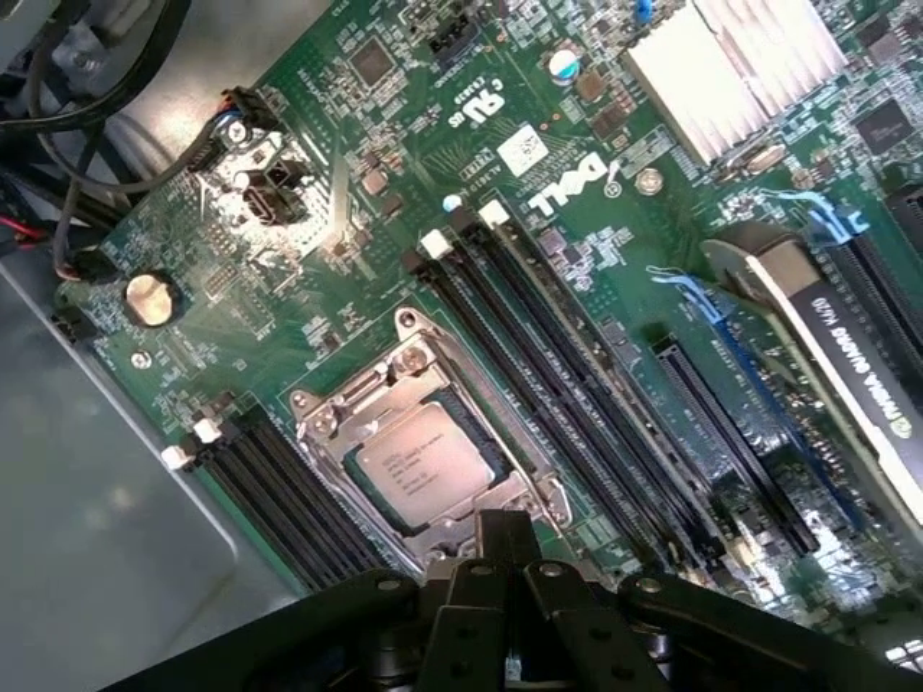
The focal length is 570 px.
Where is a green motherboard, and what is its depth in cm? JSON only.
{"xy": [418, 123], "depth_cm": 18.9}
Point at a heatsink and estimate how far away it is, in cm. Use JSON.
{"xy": [726, 65], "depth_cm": 16.1}
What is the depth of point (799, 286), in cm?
11.8
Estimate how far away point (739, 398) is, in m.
0.19
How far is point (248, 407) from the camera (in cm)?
23.0
